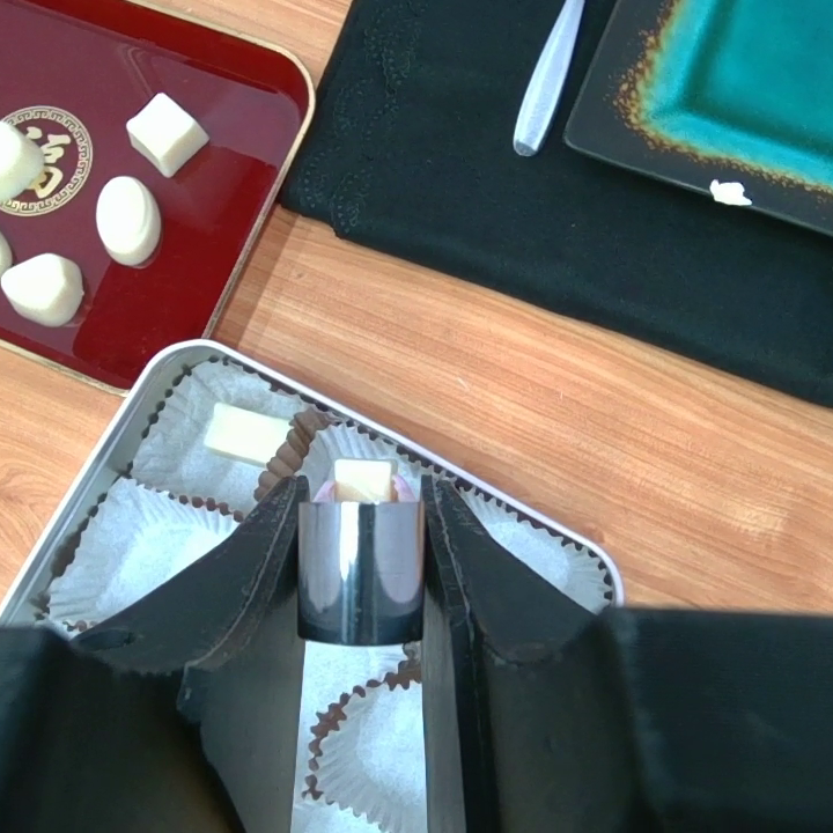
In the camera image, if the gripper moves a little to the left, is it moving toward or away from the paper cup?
Toward
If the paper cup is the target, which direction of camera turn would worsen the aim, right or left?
Right
